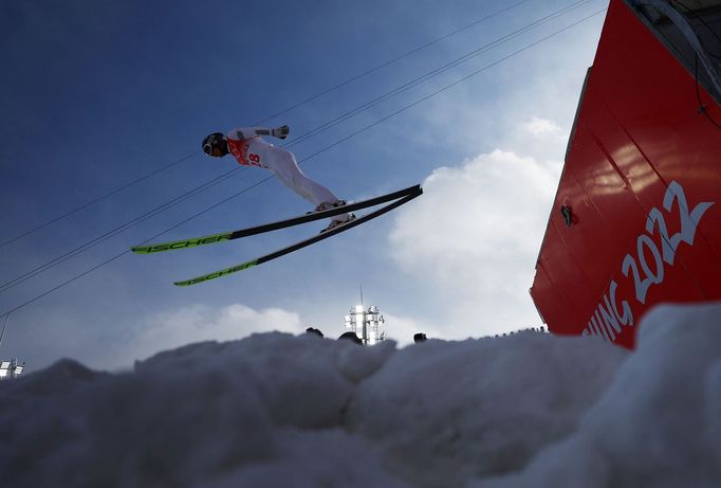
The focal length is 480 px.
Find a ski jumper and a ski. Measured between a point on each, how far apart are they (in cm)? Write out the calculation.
Ski jumper: at (276, 164), depth ≈ 388.8 cm
Ski: at (274, 224), depth ≈ 361.1 cm
Offset in the image plane ≈ 49.8 cm
Depth offset = 388.8 - 361.1 = 27.7 cm
Straight-line distance = √(offset in the image plane² + depth offset²) = √(49.8² + 27.7²) = 57.0 cm
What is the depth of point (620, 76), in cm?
227.0
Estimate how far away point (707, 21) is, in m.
2.398
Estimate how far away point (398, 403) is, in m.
1.150
